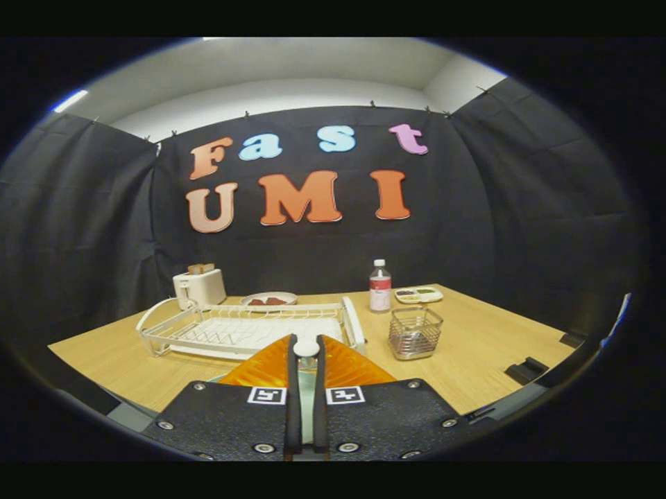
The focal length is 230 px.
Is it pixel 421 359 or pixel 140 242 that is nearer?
pixel 421 359

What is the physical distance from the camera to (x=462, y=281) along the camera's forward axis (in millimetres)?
937

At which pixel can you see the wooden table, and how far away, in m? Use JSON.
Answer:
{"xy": [474, 360], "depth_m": 0.287}

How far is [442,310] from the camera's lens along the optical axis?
0.592 m

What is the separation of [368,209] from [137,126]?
1.840 meters

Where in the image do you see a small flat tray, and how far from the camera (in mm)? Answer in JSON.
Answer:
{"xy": [418, 294], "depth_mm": 750}

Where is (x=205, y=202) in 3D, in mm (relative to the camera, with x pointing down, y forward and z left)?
(-269, 937, 594)

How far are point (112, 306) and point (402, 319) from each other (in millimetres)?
1205

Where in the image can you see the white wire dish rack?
(239, 331)

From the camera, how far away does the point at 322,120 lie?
944mm

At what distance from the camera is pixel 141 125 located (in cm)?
97.5

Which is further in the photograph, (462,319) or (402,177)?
(402,177)

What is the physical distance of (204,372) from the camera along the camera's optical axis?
0.283 m

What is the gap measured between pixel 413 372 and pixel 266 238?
81.8 cm

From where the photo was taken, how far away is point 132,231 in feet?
2.665

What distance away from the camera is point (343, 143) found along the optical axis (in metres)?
0.943

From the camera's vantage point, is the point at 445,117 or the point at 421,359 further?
the point at 445,117

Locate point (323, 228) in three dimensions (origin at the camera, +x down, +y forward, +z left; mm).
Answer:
(-101, 944, 38)

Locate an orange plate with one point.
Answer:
[348, 367]

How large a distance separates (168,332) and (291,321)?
345 mm

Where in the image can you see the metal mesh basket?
[415,332]

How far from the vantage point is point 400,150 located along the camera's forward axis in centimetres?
94.6

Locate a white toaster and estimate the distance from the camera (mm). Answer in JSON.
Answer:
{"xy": [199, 286], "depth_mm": 631}
